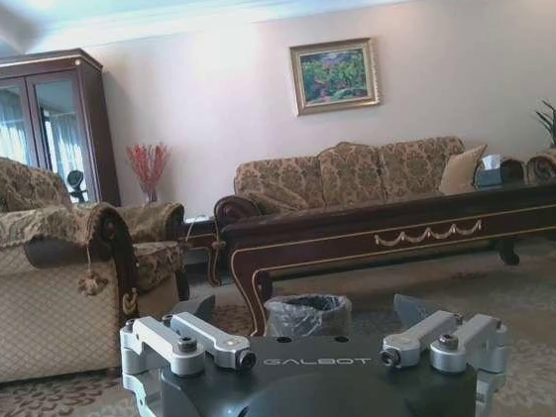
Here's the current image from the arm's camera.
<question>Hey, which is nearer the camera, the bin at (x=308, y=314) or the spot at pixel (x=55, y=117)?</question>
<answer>bin at (x=308, y=314)</answer>
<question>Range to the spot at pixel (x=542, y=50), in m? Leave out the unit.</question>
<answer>3.626</answer>
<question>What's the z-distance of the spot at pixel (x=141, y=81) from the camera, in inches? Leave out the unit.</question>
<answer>144.1</answer>
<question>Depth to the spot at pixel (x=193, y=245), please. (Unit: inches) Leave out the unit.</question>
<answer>112.2</answer>
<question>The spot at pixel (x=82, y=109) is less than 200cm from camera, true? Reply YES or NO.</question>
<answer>NO</answer>
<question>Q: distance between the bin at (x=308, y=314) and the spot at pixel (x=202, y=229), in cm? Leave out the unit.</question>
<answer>191.4</answer>
